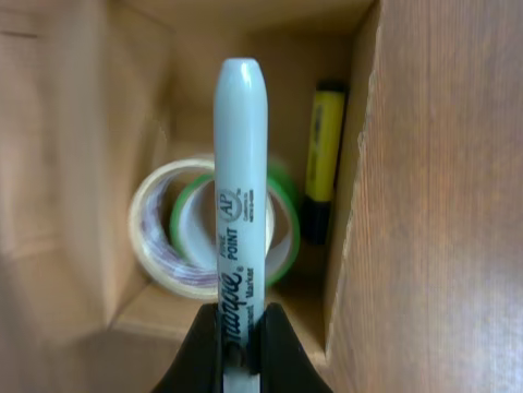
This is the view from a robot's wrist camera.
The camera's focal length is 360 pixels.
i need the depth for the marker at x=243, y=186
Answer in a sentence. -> Looking through the camera, the marker at x=243, y=186 is about 7.7 centimeters away.
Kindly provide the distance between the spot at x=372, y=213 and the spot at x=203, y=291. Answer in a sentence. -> The spot at x=372, y=213 and the spot at x=203, y=291 sit about 13.8 centimeters from each other.
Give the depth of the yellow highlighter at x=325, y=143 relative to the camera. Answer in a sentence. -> The distance from the camera to the yellow highlighter at x=325, y=143 comes out to 24.7 centimeters.
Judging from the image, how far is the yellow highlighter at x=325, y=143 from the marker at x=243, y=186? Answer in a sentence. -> In the real scene, the yellow highlighter at x=325, y=143 and the marker at x=243, y=186 are separated by 18.0 centimeters, point to point.
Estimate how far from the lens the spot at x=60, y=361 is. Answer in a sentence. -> As far as I can tell, the spot at x=60, y=361 is 35.4 centimeters from the camera.
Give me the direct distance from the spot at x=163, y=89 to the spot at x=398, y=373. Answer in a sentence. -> As the crow flies, the spot at x=163, y=89 to the spot at x=398, y=373 is 30.3 centimeters.
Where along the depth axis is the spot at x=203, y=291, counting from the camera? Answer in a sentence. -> The distance from the camera to the spot at x=203, y=291 comes out to 22.7 centimeters.
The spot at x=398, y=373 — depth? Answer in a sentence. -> The camera is separated from the spot at x=398, y=373 by 30.5 centimeters.
